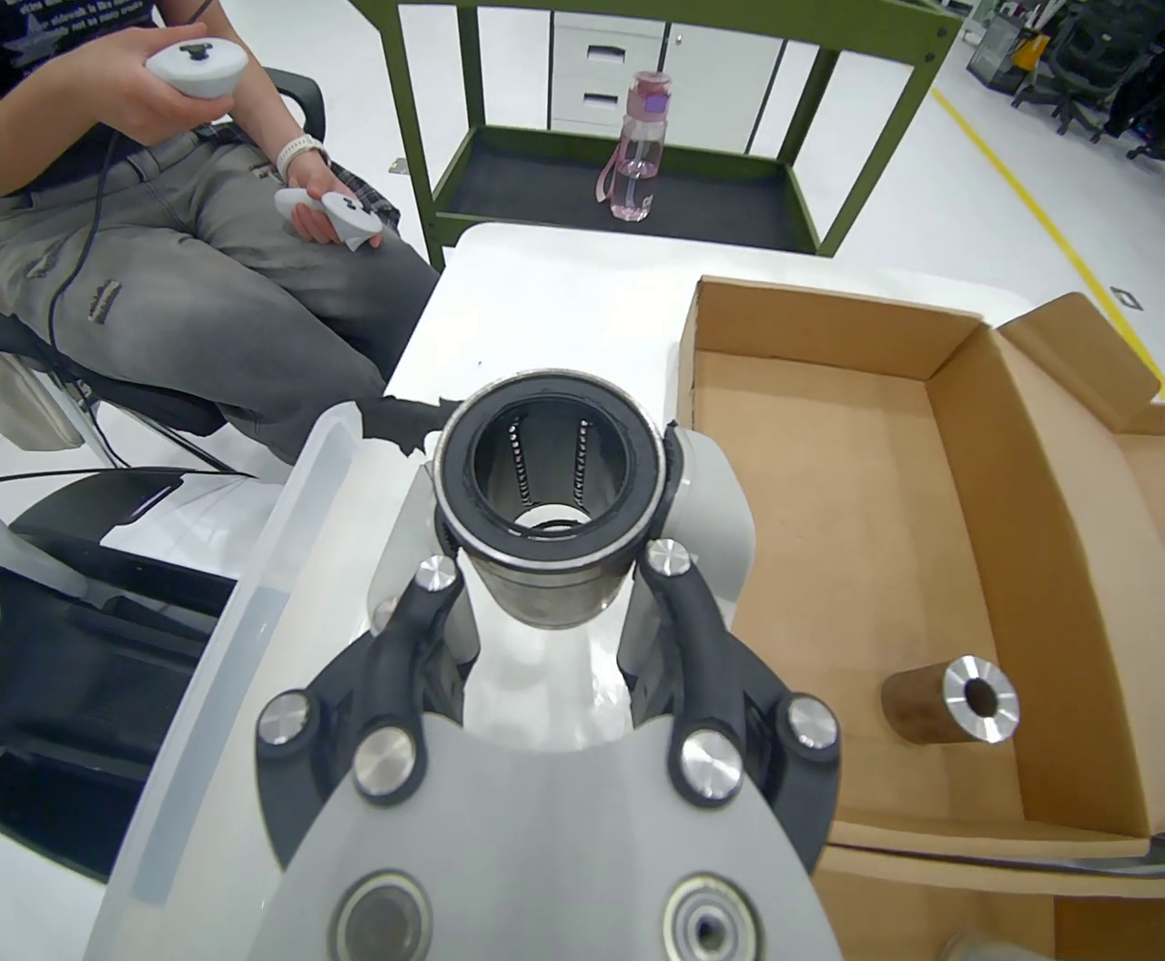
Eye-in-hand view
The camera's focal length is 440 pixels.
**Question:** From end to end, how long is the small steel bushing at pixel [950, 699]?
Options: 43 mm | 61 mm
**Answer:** 61 mm

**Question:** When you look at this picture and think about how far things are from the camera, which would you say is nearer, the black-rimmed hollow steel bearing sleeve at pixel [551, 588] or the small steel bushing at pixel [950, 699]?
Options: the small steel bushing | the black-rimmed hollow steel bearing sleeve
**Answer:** the black-rimmed hollow steel bearing sleeve

